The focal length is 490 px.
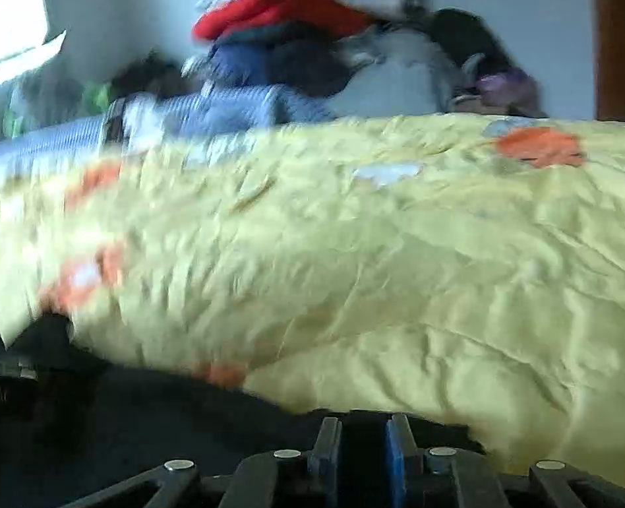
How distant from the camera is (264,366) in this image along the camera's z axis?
9.22 inches

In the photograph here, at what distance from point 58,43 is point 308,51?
54.09 inches

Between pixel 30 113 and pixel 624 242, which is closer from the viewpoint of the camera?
pixel 624 242

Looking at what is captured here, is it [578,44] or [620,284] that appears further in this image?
[578,44]

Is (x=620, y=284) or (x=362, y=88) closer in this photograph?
(x=620, y=284)

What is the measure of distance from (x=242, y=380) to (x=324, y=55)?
174.6 centimetres

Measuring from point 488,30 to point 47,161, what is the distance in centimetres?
187.5

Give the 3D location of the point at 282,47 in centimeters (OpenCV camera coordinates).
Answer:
(-12.3, -76.0, 170.8)

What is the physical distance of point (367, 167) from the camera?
0.453 m

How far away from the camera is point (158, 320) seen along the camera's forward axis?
29.6 centimetres

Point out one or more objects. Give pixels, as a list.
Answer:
- pants (106,454)

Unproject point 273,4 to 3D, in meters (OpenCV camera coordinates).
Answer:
(-0.159, -0.914, 1.649)

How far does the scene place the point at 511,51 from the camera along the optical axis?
201.0cm

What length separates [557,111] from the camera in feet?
6.698

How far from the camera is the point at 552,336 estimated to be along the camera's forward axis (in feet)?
0.677

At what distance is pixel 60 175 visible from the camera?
76.5 cm

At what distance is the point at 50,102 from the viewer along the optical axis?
208.7 cm

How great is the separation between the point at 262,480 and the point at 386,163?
0.406 meters
